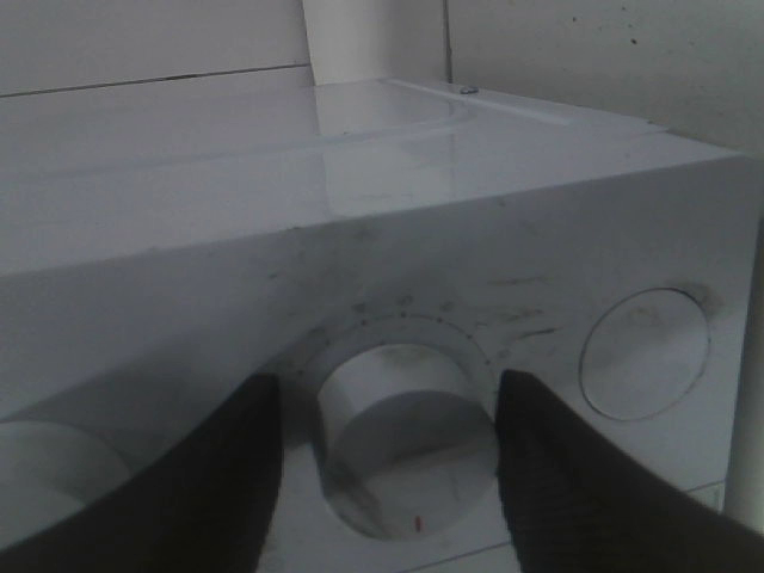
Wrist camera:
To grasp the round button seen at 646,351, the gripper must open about 1.4 in.
